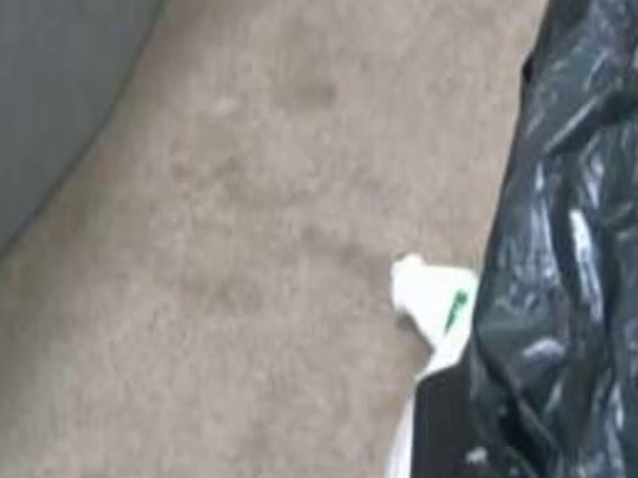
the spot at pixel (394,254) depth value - 59 centimetres
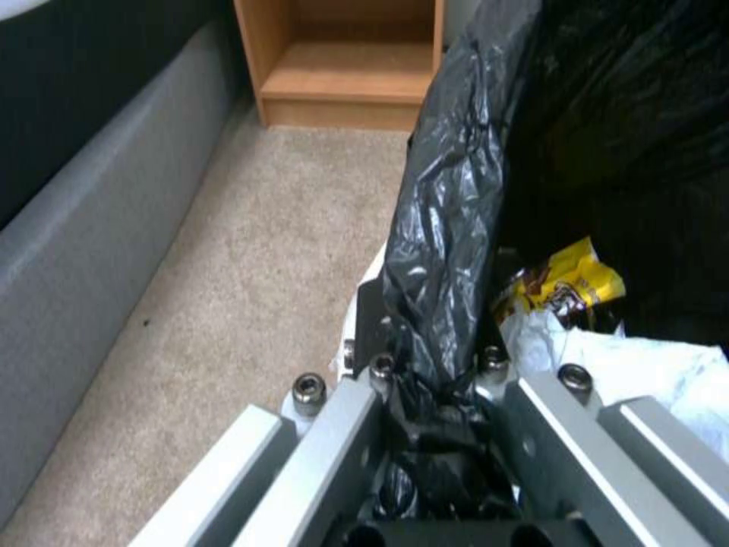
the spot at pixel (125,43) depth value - 52 centimetres
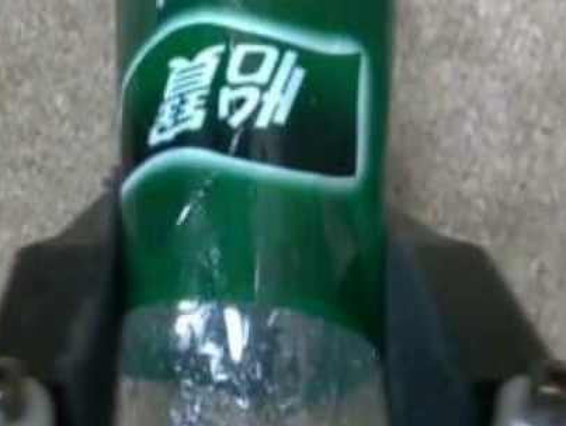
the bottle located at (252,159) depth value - 10 centimetres
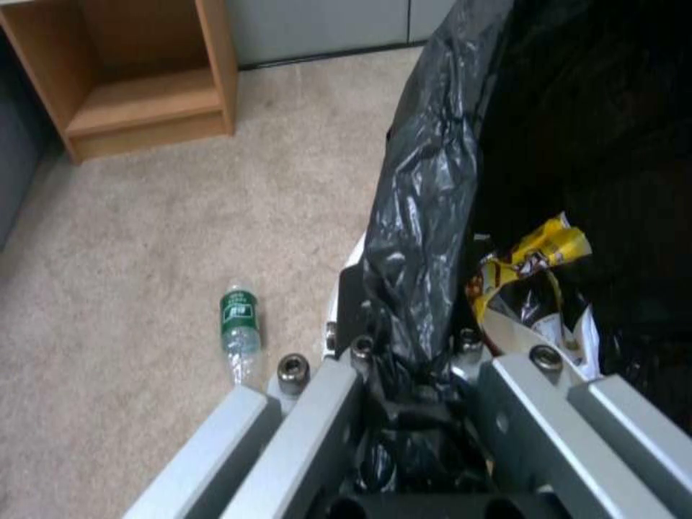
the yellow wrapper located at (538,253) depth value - 23 centimetres
